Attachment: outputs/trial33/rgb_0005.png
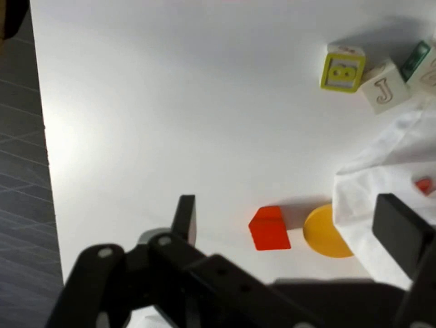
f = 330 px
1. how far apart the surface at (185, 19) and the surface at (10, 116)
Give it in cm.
169.4
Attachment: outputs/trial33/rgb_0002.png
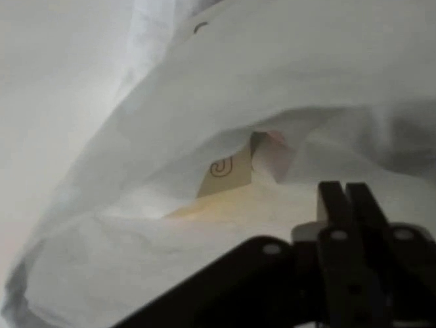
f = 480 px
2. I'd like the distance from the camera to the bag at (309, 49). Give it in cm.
16.6
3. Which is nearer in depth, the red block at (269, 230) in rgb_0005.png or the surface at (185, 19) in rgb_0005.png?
surface at (185, 19) in rgb_0005.png
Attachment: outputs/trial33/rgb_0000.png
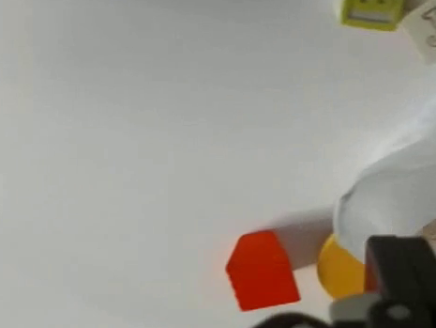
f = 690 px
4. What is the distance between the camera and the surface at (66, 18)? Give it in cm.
38.5
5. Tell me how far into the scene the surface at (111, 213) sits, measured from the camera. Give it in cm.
45.6
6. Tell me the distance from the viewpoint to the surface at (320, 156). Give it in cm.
42.5
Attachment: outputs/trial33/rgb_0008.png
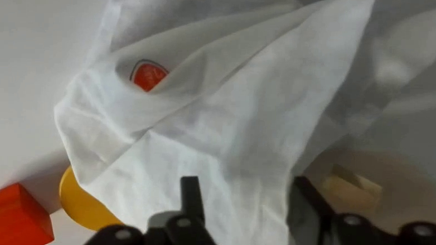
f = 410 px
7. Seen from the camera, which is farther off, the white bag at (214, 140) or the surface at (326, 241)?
white bag at (214, 140)
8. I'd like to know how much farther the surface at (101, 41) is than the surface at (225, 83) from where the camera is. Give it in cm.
3.9
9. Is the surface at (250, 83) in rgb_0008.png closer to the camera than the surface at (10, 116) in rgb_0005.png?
Yes
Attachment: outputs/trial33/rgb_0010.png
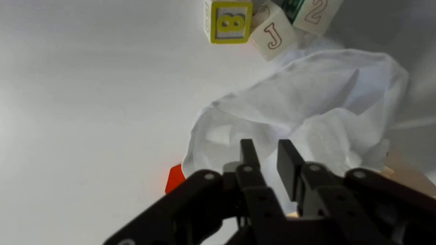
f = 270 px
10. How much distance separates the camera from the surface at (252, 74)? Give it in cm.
26.4
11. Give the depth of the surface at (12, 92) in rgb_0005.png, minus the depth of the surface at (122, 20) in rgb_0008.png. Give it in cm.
137.1
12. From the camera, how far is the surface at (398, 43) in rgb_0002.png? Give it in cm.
16.3
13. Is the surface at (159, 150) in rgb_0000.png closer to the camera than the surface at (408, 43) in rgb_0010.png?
No
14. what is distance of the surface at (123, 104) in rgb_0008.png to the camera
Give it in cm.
19.1
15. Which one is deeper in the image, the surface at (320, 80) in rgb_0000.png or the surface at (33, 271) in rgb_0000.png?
surface at (33, 271) in rgb_0000.png
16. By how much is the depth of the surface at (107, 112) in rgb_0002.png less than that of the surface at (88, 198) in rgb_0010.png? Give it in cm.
8.9
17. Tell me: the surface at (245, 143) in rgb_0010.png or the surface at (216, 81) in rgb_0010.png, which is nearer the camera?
surface at (245, 143) in rgb_0010.png
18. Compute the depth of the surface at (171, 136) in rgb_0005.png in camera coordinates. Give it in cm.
37.4
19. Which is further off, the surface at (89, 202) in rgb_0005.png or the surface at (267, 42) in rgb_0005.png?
surface at (89, 202) in rgb_0005.png
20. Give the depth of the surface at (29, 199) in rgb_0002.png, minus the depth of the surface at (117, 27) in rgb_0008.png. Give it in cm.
3.6
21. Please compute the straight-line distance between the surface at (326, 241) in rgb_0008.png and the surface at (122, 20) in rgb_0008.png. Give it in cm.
14.9
